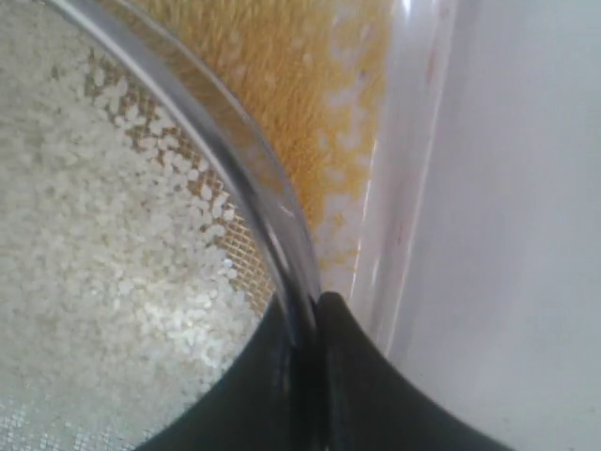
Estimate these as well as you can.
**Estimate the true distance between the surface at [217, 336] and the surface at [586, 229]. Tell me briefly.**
Around 12.4 cm.

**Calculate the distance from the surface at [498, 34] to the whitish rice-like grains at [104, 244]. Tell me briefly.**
Estimated: 13.6 cm.

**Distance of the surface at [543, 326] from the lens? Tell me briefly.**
I'd estimate 16.7 cm.

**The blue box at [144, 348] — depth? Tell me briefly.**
I can't find the blue box in this picture.

